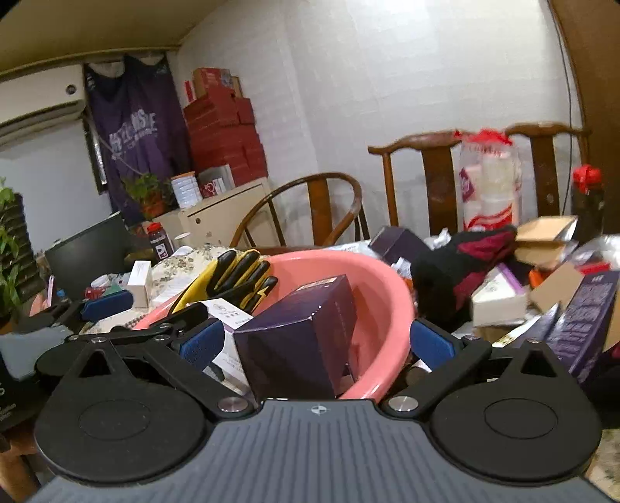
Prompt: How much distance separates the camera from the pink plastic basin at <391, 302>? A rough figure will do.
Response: 27 centimeters.

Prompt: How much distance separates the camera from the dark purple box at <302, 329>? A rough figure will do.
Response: 16 centimeters.

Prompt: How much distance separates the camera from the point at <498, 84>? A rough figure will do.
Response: 98 centimeters.

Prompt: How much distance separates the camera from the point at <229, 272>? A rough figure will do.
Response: 39 centimeters.

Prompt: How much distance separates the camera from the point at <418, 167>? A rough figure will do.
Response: 131 centimeters.

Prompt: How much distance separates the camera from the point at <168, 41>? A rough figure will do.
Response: 151 centimeters.

